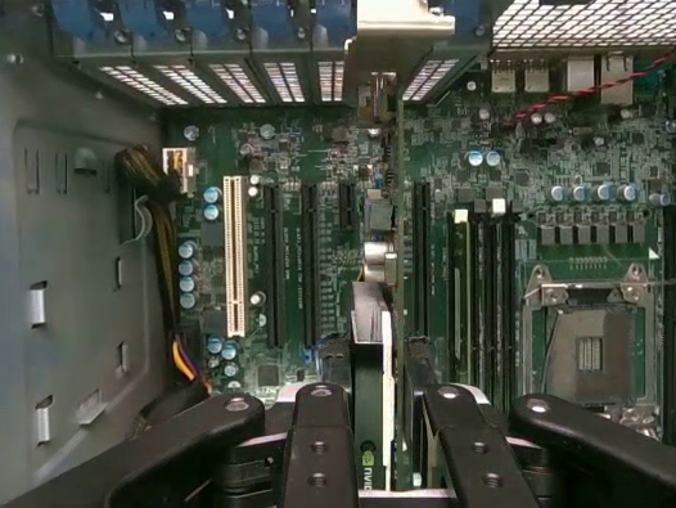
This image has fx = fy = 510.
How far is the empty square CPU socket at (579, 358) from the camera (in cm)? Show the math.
Real size ~ 5.2 cm
Endpoints: (547, 360), (635, 355)
Size in the image = sqrt((635 - 547)**2 + (360 - 355)**2) = 88 px
Depth = focal length * real size / size in the image = 510 * 5.2 / 88 = 30.1 cm
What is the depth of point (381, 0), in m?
0.126
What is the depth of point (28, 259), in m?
0.158
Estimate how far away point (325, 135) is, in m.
0.282
